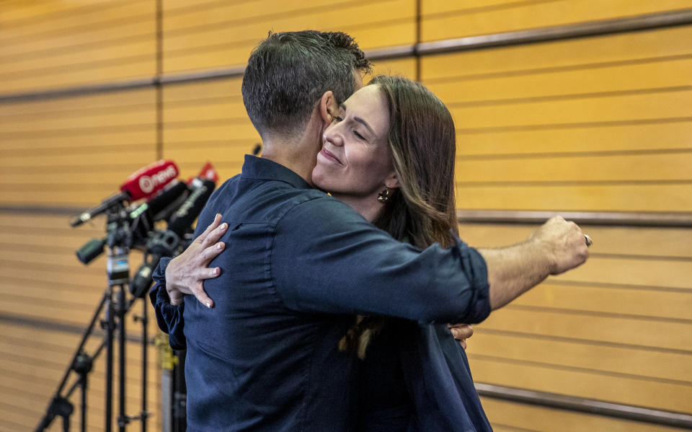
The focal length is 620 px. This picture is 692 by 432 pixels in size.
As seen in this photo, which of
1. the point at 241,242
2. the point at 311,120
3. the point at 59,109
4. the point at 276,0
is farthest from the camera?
the point at 59,109

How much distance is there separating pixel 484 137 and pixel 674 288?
48.4 inches

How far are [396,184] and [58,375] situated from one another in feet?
16.2

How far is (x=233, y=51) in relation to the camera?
4.43 meters

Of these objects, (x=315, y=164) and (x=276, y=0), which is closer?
(x=315, y=164)

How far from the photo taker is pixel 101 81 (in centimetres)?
516

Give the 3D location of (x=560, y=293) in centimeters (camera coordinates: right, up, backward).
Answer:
(114, -41, -333)

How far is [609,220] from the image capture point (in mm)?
3154

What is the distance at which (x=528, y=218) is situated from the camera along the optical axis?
3357mm

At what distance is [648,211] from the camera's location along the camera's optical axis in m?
3.08

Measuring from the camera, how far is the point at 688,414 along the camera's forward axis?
9.89ft

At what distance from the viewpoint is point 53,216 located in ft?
17.9

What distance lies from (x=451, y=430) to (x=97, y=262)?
4354mm

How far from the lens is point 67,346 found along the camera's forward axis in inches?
210

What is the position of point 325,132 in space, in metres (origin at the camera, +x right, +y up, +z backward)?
(-0.05, 0.21, -1.58)

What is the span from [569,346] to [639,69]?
145 cm

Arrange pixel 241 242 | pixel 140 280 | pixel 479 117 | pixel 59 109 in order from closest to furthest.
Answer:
pixel 241 242
pixel 140 280
pixel 479 117
pixel 59 109

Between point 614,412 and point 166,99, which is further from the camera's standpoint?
point 166,99

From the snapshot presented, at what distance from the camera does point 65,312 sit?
536 cm

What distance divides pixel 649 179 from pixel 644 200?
0.36 ft

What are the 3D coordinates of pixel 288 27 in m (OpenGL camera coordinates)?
(-0.38, 1.26, -4.18)

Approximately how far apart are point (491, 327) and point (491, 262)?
8.16 ft

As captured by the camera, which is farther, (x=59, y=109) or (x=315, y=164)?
(x=59, y=109)
